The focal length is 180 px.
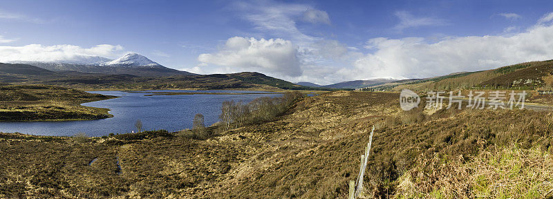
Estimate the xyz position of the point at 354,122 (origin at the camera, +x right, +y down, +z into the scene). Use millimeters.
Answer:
(14762, 4396, 35000)

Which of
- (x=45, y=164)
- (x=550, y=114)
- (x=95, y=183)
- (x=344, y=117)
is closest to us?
(x=550, y=114)

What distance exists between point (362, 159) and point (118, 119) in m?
92.6

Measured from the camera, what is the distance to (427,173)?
797cm

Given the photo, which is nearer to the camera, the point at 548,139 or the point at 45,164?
the point at 548,139

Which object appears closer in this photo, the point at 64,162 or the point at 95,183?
the point at 95,183

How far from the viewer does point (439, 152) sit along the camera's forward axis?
30.5ft

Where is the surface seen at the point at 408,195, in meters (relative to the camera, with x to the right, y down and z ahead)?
(5.10, 3.71, 7.10)

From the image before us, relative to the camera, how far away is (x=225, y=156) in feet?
101

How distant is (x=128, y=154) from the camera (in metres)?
33.2

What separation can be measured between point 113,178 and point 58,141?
31.4 meters

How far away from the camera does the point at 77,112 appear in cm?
7400

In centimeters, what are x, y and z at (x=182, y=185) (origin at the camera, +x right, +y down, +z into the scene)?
(-1074, 979, 2098)

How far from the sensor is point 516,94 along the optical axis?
35.6 m

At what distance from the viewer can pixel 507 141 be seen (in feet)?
27.3

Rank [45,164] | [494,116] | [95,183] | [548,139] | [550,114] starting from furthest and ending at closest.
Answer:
[45,164], [95,183], [494,116], [550,114], [548,139]

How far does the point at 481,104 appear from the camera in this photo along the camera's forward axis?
25.8m

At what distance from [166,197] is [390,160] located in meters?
20.5

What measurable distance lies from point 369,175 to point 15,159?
47164 millimetres

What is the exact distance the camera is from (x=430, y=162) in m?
8.71

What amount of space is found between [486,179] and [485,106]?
2683cm

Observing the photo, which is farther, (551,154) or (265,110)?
(265,110)

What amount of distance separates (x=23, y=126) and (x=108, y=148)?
53.0 meters
